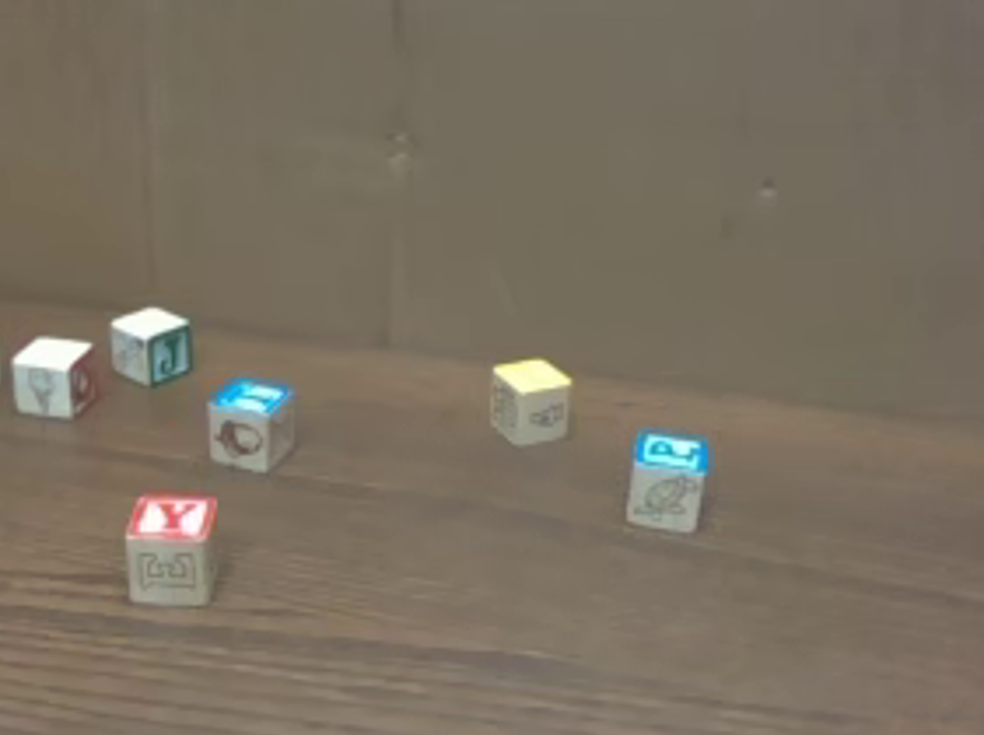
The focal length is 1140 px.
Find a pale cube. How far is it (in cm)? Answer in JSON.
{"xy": [250, 414], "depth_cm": 50.7}
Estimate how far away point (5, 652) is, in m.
0.399
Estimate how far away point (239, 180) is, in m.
0.643
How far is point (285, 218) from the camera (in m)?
0.644
